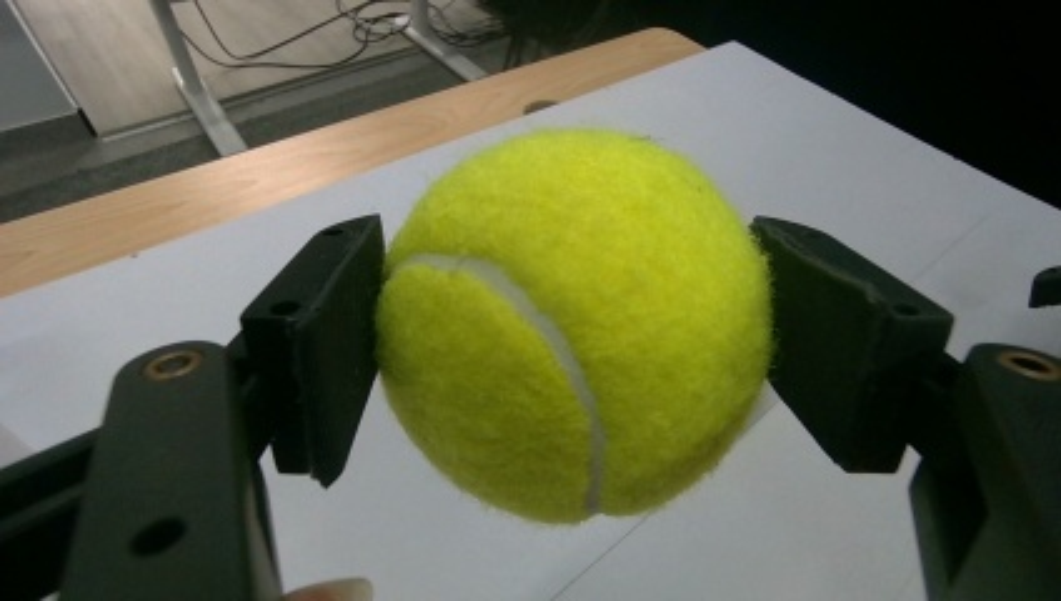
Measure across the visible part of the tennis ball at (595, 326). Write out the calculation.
True size ≈ 6.7 cm
Endpoints: (379, 326), (769, 326)
Size in the image = 769 - 379 = 390 px
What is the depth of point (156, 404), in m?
0.07
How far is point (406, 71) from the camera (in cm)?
189.4
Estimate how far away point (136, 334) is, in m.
0.30
